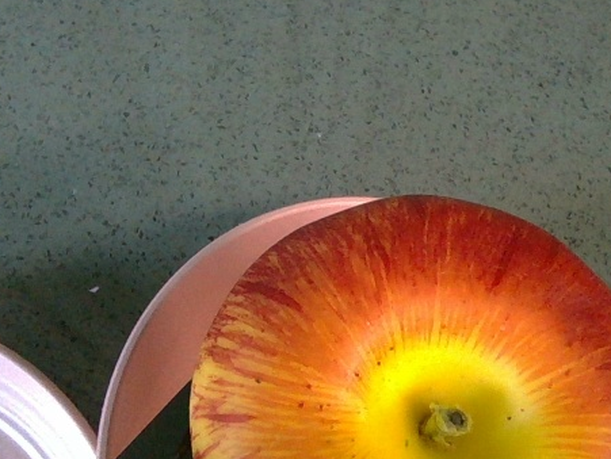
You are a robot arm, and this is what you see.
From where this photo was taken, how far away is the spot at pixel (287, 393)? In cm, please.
Along the camera's viewing axis, the spot at pixel (287, 393) is 7 cm out.

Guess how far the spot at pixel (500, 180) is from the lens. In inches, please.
The camera is separated from the spot at pixel (500, 180) by 9 in.

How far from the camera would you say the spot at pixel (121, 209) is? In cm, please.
Along the camera's viewing axis, the spot at pixel (121, 209) is 22 cm out.

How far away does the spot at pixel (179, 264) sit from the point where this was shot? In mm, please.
The camera is separated from the spot at pixel (179, 264) by 208 mm.

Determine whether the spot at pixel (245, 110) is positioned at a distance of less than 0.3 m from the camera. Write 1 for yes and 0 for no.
1

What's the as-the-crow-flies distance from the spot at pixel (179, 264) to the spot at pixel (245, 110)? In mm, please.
The spot at pixel (245, 110) lies at a distance from the spot at pixel (179, 264) of about 79 mm.

